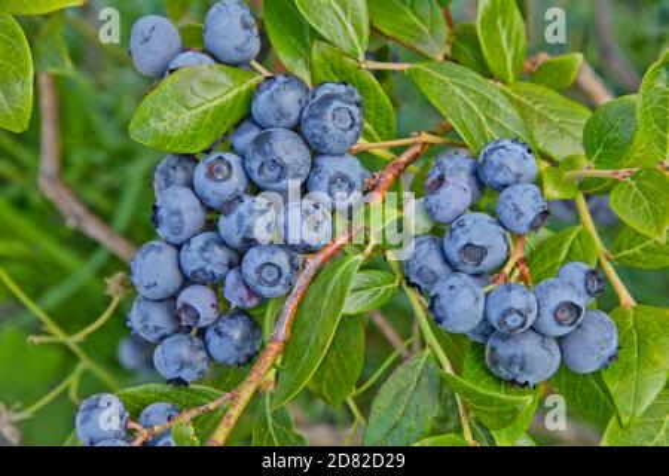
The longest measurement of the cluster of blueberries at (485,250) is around 6 cm.
